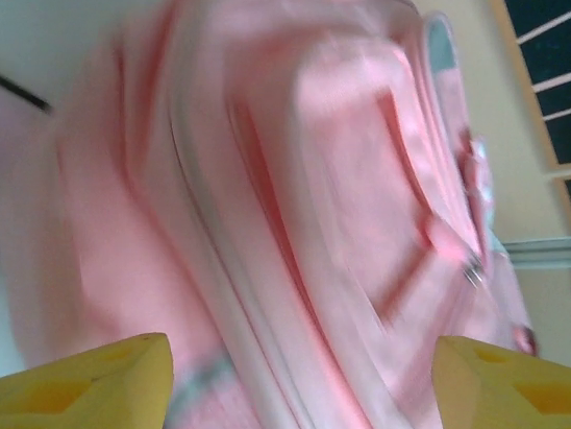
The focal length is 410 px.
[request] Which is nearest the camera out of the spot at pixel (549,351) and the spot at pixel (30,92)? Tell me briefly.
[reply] Looks like the spot at pixel (30,92).
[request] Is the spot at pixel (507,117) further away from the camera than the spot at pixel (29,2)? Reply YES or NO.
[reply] YES
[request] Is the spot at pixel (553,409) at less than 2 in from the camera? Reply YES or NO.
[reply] NO
